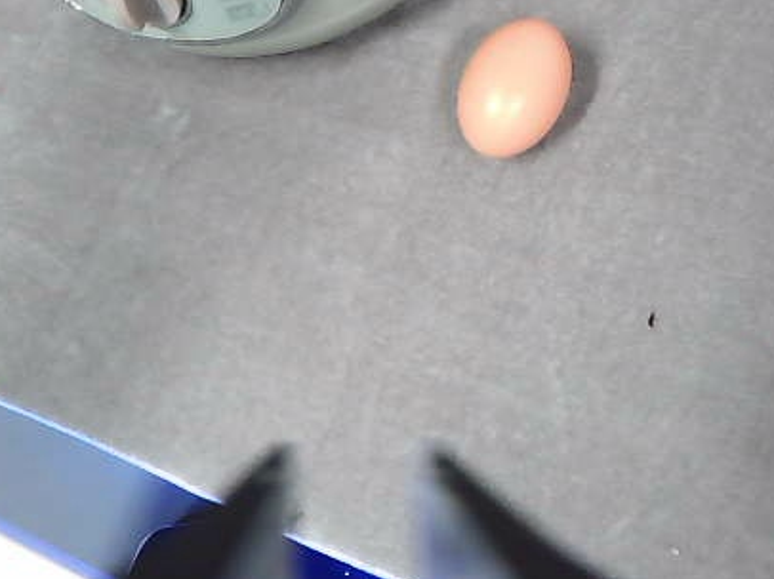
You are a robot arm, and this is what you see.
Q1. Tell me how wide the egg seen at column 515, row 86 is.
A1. 4 centimeters

